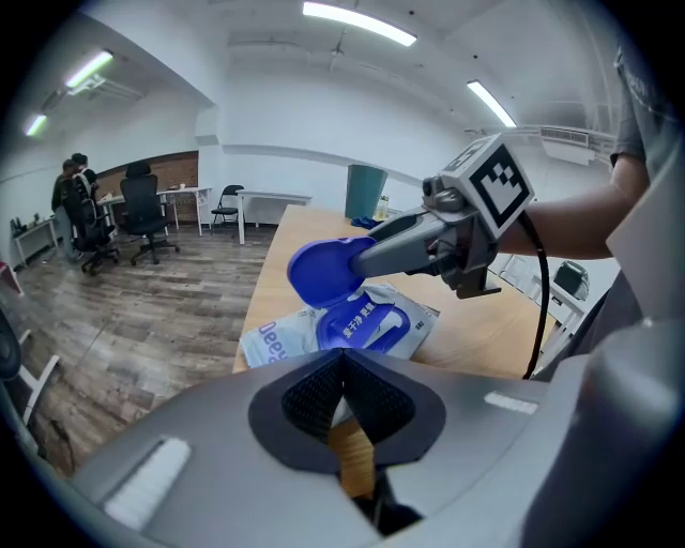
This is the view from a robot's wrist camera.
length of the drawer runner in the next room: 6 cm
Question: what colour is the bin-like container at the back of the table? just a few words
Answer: dark green or teal

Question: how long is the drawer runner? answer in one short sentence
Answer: the drawer runner is 6 cm long.

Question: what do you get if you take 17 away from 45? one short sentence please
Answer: 45 minus 17 is 28.

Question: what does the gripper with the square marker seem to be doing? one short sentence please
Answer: it seems to be opening or closing the lid on a pack on the table.

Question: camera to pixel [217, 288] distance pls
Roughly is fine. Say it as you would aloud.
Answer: one hundred twenty-three centimetres

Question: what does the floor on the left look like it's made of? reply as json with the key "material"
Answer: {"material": "wood or wood-look planks"}

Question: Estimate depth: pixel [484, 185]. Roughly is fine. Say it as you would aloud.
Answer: nine centimetres

